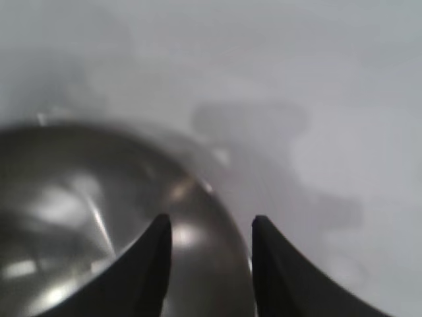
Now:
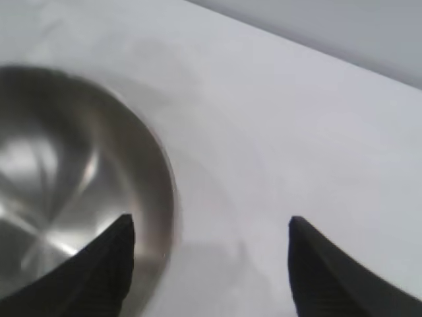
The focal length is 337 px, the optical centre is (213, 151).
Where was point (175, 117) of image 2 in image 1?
[139, 83]
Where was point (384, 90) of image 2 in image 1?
out of view
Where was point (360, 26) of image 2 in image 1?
out of view
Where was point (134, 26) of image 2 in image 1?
out of view
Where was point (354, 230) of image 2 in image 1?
[346, 186]
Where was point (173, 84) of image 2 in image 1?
[131, 40]
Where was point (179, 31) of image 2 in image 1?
out of view
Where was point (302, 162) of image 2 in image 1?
[286, 115]
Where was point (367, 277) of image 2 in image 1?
on the gripper
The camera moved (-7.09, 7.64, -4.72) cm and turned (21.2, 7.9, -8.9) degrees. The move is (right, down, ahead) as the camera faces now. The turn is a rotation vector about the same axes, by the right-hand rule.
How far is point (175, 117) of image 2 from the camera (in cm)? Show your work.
Match in image 1: (139, 83)
Lens distortion: small
With the camera's turn undone = (139, 83) rotated by (-21.2, -7.9, 8.9) degrees = (91, 194)
Disparity in x = 91 - 175 = -84 px
Pixels from centre = 91 - 213 = -122 px
Depth = (focal length * move right - pixels from centre * move ahead) / disparity = (337 * (-7.09) - (-122) * (-4.72)) / (-84) = (-2389.33 - 575.84) / (-84) = -2965.17 / (-84) = 35.3 cm
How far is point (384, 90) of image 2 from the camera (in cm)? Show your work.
Match in image 1: out of view, so can't triangulate
Estimated depth ~ 38.7 cm
